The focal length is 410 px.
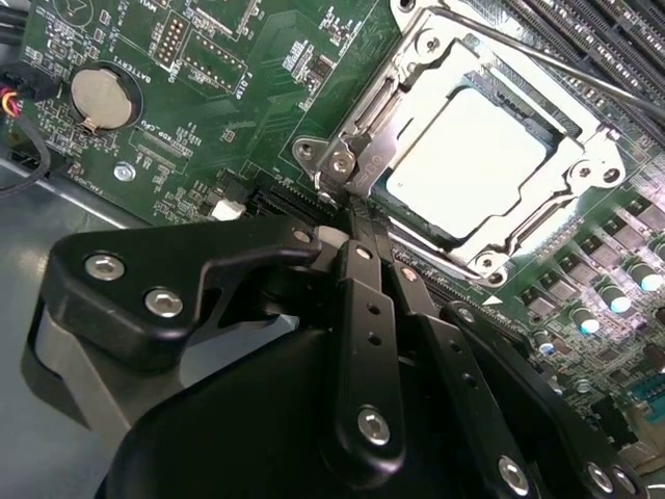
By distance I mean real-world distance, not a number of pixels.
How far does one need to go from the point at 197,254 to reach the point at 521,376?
8.1 centimetres

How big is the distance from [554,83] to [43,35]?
16.5 centimetres

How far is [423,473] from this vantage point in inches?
2.60

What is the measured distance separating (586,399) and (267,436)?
0.683 ft

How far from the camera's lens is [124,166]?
0.152m

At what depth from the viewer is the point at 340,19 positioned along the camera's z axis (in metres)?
0.125

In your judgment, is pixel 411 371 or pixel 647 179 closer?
pixel 411 371

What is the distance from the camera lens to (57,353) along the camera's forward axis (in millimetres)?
70

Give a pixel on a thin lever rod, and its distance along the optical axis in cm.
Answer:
[542, 59], 12.6 cm

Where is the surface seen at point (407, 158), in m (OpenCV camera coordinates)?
(0.026, -0.030, 0.139)

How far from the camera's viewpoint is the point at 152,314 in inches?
2.62

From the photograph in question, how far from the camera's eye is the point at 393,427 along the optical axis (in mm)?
65

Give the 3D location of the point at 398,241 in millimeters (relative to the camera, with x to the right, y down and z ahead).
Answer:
(27, -2, 164)

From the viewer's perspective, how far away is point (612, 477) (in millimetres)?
78

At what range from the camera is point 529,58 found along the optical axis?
126 mm

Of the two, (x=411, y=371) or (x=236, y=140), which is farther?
(x=236, y=140)

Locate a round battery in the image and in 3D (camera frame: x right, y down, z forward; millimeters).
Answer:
(105, 96), at (-74, -50, 135)

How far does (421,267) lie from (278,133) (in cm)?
7.8

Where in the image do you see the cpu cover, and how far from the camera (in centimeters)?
(602, 146), 13.9 centimeters
